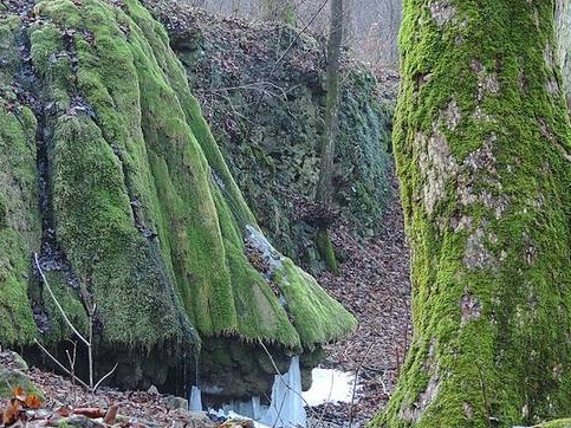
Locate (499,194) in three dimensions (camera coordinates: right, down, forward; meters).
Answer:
(1.13, -0.10, 4.72)

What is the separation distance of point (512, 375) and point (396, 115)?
167 centimetres

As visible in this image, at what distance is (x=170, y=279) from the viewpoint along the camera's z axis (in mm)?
10414

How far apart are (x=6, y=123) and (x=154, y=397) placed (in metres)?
3.66

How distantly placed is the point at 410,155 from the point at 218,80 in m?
12.7

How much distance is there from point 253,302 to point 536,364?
6.87 metres

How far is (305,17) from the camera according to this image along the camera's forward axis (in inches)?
936

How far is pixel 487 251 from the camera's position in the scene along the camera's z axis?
15.4 feet

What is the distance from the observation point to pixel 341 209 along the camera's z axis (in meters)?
19.1

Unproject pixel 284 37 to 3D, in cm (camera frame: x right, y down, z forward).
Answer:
(-2, -385, 1961)

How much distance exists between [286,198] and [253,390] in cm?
679

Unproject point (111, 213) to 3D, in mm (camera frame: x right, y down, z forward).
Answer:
(-1962, -6, 10202)

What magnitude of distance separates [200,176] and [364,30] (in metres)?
22.3

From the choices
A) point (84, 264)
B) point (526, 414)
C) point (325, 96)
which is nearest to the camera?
point (526, 414)

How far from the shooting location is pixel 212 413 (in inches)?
391

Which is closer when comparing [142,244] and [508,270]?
[508,270]

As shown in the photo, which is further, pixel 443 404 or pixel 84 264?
pixel 84 264

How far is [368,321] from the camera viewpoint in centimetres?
1540

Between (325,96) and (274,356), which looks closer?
(274,356)

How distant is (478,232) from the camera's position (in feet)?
15.4

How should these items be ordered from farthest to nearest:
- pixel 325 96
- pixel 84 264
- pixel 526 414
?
pixel 325 96 → pixel 84 264 → pixel 526 414

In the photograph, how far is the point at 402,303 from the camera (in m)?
16.4

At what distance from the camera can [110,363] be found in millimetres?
9754
